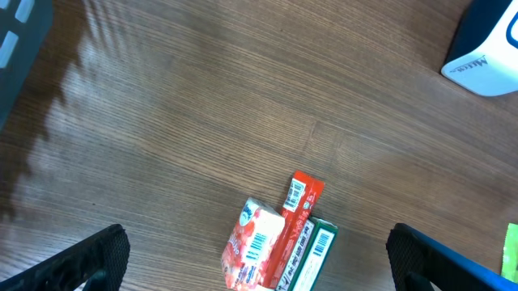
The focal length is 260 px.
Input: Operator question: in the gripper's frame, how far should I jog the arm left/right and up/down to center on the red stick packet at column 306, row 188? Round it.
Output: Shift 0.05 m right and 0.09 m down.
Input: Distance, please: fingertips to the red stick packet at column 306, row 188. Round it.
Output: Around 0.19 m, I'd say.
